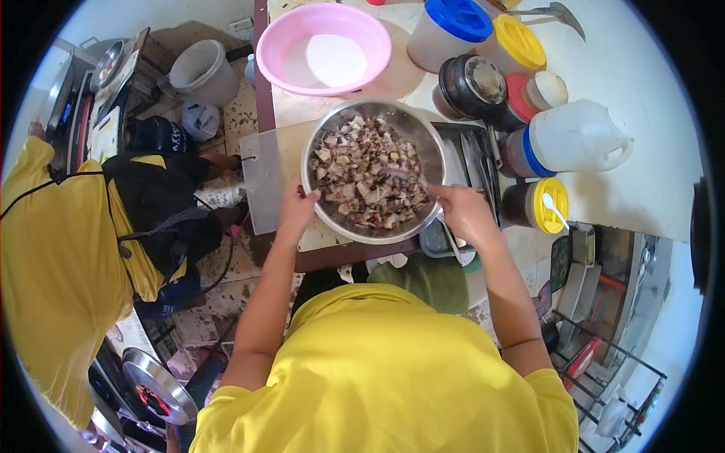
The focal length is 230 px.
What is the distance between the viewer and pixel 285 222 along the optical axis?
0.358m

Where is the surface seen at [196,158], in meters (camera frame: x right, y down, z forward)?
(-0.449, -0.220, 0.524)

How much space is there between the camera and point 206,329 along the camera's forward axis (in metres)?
1.260

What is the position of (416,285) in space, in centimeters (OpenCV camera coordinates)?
(15.5, 12.4, 55.6)

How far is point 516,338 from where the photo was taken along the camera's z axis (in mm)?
275

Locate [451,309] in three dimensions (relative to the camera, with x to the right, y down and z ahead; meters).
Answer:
(0.222, 0.168, 0.477)

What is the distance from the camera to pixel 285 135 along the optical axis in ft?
1.624

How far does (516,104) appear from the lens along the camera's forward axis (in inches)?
15.46

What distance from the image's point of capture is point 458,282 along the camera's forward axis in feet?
1.717

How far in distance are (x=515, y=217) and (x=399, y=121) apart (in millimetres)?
451

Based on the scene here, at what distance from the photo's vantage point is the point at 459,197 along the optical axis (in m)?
0.309

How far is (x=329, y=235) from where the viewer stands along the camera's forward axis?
0.547 m

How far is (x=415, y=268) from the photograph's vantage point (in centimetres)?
62.2

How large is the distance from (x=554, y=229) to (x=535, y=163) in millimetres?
174

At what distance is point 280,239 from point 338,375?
0.240 metres

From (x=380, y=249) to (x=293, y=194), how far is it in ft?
0.808

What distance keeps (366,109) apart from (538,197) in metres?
0.461
